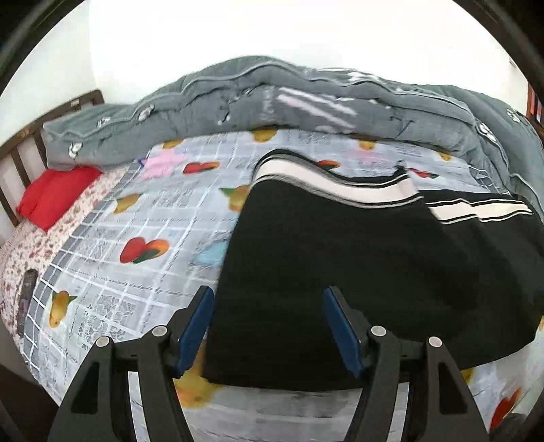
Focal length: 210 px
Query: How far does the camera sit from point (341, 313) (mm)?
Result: 88 millimeters.
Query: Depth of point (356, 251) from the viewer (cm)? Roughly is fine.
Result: 18 centimeters.
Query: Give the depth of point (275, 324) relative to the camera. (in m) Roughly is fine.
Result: 0.14 meters.
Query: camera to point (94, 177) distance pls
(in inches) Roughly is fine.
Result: 19 inches.
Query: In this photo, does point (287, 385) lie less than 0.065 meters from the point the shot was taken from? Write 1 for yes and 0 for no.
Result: 0
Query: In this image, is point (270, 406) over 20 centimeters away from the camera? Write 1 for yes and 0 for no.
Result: 0
